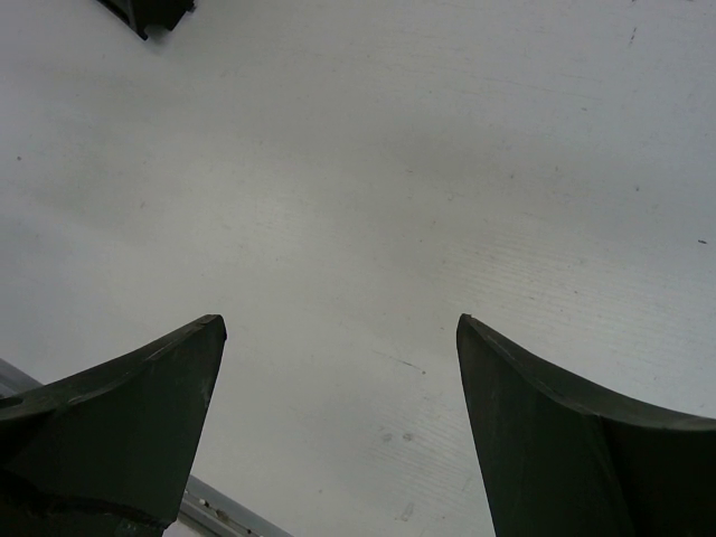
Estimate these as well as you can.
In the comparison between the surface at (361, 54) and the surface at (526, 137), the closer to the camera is the surface at (526, 137).
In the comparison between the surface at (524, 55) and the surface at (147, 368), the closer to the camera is the surface at (147, 368).
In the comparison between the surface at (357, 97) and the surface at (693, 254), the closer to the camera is the surface at (693, 254).
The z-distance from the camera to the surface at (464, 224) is 328 mm.
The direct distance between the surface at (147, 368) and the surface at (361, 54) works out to 356 mm.
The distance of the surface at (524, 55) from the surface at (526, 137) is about 67 mm.
